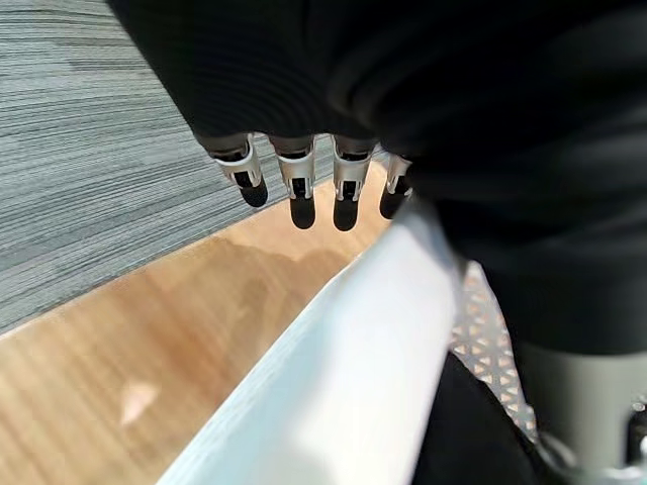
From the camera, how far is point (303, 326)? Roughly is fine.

Depth: 7 centimetres.

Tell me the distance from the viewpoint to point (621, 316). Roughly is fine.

I'd say 6 centimetres.

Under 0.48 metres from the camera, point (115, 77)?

no

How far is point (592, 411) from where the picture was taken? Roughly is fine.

Close to 7 centimetres.

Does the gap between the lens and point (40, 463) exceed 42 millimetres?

yes

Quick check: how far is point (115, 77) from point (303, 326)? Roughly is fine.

About 78 centimetres, straight-line.

